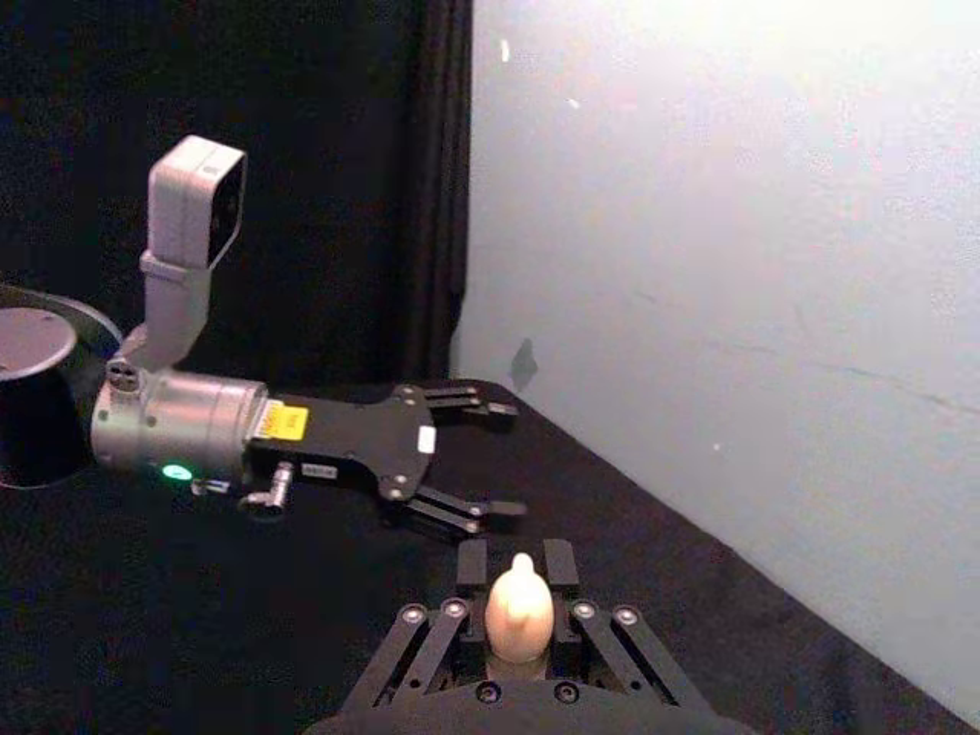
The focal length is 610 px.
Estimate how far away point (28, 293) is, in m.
0.33
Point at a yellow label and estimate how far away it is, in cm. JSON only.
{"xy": [284, 421], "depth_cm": 32.7}
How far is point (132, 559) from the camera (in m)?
0.41
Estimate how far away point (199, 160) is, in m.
0.23
